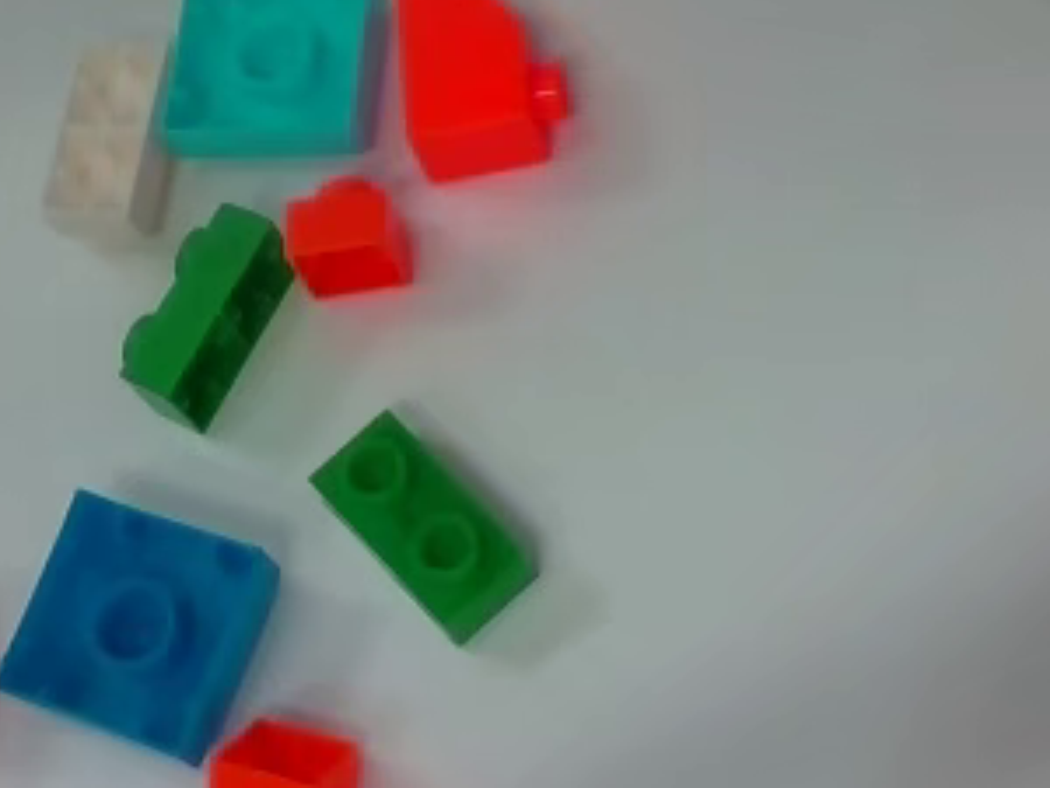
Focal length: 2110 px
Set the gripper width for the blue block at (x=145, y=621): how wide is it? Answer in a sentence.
I'd put it at 3.3 centimetres.
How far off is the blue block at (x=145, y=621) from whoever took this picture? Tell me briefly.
About 30.0 centimetres from the camera.
